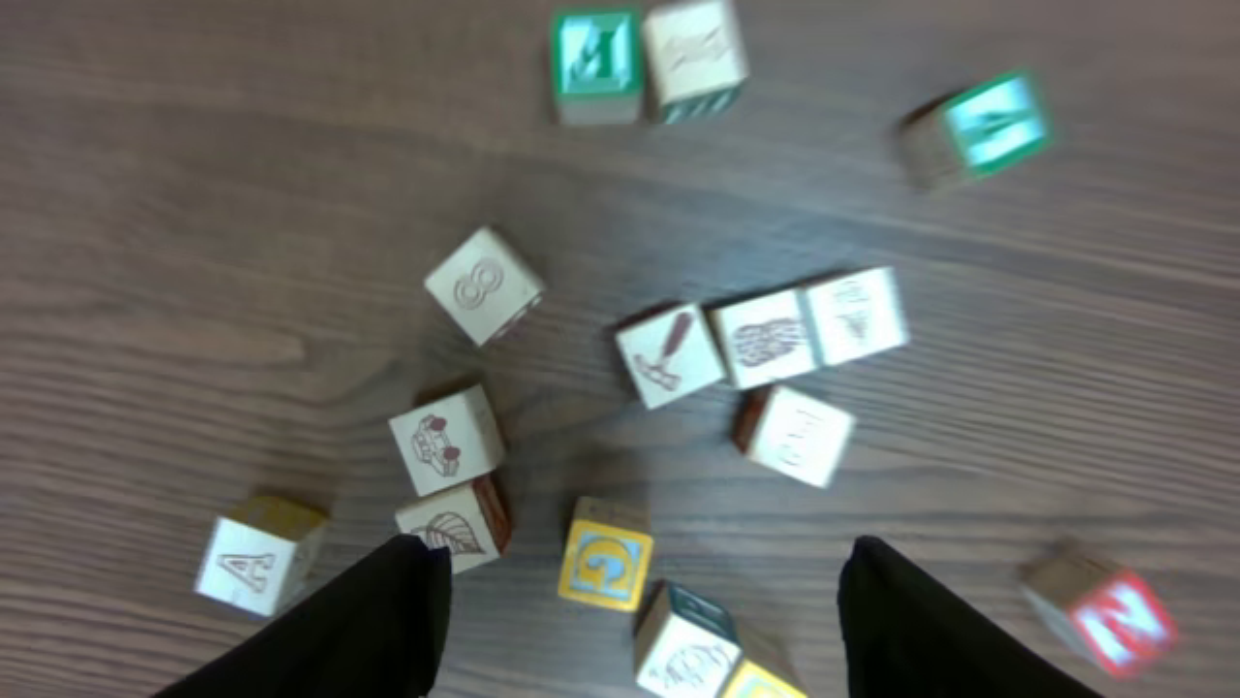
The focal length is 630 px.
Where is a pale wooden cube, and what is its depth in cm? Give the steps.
Location: (485, 284)
Opposite edges: (451, 253), (517, 319)
Apparent size = sqrt((517 - 451)^2 + (319 - 253)^2) = 93 px
Real size: about 3.3 cm
Distance from the camera = focal length * real size / apparent size = 630 * 3.3 / 93 = 22.4 cm
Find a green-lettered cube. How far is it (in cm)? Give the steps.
Location: (983, 128)
Opposite edges: (957, 94), (990, 172)
Apparent size = sqrt((990 - 957)^2 + (172 - 94)^2) = 85 px
Real size: about 3.0 cm
Distance from the camera = focal length * real size / apparent size = 630 * 3.0 / 85 = 22.2 cm
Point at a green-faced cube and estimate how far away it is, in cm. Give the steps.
Location: (595, 49)
Opposite edges: (553, 65), (642, 65)
Apparent size = 642 - 553 = 89 px
Real size: about 3.1 cm
Distance from the camera = focal length * real size / apparent size = 630 * 3.1 / 89 = 21.9 cm
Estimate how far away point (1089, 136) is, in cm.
25.2
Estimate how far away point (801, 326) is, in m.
0.225
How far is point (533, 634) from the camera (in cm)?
26.3
